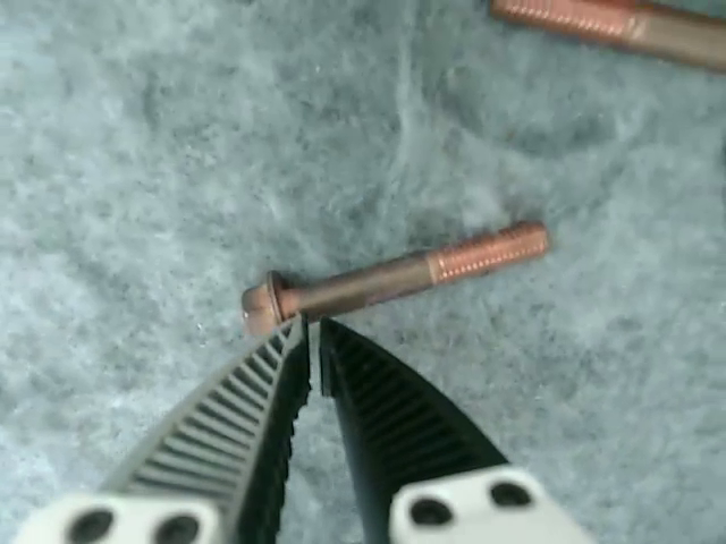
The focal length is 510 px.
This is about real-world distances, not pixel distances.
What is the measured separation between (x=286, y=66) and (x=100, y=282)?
7.6cm

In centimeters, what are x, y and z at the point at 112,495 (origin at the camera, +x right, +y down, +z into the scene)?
(-3.4, 3.2, 7.4)

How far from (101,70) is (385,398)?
0.09 metres

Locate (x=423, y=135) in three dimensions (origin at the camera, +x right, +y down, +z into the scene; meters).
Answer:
(0.017, -0.032, 0.123)

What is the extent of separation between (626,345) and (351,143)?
0.10 meters

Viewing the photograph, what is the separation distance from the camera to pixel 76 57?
113 millimetres

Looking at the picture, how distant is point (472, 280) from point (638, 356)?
58 mm

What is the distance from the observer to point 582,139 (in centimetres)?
12.5

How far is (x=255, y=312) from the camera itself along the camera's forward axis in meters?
0.14

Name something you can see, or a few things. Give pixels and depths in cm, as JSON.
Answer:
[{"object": "copper bolt", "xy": [397, 275], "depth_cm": 13.3}]

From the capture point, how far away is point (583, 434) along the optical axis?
168 millimetres

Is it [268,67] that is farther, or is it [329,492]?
[329,492]

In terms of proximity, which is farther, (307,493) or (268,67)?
(307,493)

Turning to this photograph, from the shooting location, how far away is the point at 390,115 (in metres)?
0.12

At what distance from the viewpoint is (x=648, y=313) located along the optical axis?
147 millimetres

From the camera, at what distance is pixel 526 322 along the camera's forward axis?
148 mm

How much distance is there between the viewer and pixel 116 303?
141 mm
